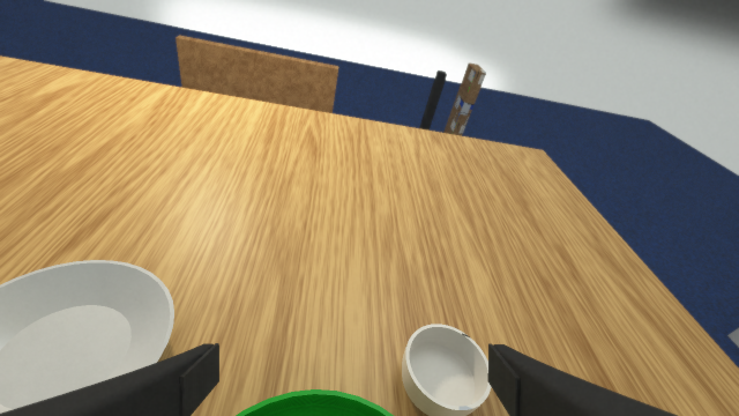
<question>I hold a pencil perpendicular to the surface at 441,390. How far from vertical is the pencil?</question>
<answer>~0°</answer>
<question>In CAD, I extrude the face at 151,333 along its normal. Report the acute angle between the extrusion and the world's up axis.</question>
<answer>~36°</answer>
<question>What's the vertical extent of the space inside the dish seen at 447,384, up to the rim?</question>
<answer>~0.022 m</answer>
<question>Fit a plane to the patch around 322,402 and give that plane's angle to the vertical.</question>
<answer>~17°</answer>
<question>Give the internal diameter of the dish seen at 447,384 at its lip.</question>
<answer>~0.064 m</answer>
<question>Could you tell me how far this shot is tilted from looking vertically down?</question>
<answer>~53°</answer>
